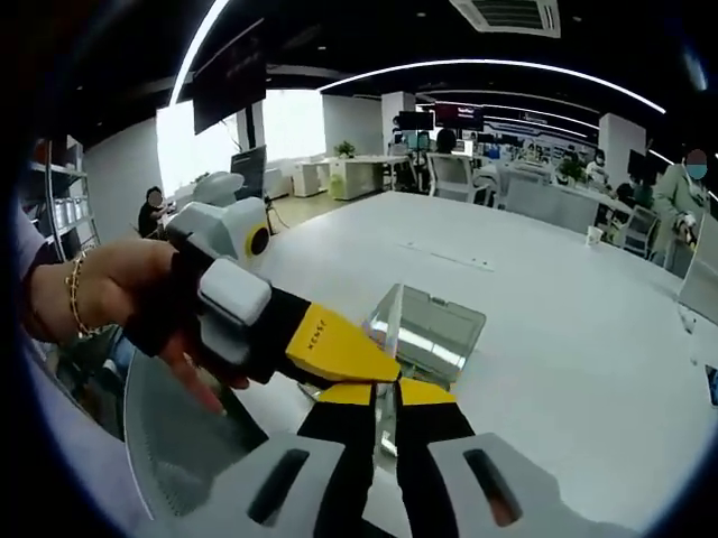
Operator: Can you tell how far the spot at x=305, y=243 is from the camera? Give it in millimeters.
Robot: ~763mm
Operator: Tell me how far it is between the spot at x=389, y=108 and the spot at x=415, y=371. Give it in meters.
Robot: ~6.569m
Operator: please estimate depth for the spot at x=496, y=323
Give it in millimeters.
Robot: ~405mm
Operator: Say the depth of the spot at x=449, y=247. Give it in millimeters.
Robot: ~688mm
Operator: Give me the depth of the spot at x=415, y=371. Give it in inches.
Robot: ~11.4in
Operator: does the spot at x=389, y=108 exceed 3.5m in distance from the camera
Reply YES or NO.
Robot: YES
